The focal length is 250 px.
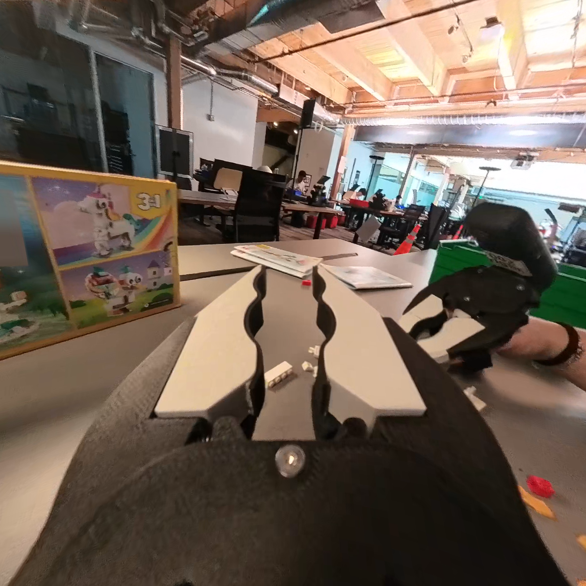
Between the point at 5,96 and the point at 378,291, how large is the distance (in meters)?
6.220

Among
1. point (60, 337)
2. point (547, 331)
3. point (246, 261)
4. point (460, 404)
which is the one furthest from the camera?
point (246, 261)

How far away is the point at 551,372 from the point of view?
0.316 metres

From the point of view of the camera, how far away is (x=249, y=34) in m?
3.255

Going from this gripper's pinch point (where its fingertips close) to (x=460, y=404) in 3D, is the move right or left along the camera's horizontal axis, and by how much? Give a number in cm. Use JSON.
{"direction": "right", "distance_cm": 4.4}

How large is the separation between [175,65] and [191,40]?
1.567 feet

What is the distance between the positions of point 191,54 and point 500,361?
19.652 ft

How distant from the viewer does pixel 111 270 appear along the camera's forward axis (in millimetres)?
229

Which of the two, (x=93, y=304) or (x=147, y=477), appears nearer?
(x=147, y=477)

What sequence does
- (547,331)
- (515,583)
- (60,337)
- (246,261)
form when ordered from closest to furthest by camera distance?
(515,583), (60,337), (547,331), (246,261)

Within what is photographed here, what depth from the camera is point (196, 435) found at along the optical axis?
0.193ft

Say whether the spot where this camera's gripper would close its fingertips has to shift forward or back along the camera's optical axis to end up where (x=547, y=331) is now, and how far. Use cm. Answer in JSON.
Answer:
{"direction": "forward", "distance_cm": 9.9}

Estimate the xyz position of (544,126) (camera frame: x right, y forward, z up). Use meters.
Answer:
(4.508, 4.404, 2.982)

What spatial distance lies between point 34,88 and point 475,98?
25.239 feet

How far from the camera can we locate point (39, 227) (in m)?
0.181

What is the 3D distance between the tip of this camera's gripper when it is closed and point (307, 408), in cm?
12.0

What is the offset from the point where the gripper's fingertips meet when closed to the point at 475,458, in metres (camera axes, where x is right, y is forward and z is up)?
(0.040, -0.098, -0.052)

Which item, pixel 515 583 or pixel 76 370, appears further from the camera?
pixel 76 370

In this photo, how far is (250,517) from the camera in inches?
1.68

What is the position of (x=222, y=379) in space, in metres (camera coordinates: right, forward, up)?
(-0.020, 0.071, -0.025)

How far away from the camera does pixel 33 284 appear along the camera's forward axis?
189 mm

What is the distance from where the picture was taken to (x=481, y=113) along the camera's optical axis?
4643 millimetres

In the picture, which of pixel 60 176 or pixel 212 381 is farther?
pixel 60 176

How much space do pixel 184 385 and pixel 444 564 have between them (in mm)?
64

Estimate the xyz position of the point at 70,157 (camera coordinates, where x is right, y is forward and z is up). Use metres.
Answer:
(-2.034, 2.252, 1.237)

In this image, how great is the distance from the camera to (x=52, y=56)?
3.811 m

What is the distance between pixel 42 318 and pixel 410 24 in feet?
18.435
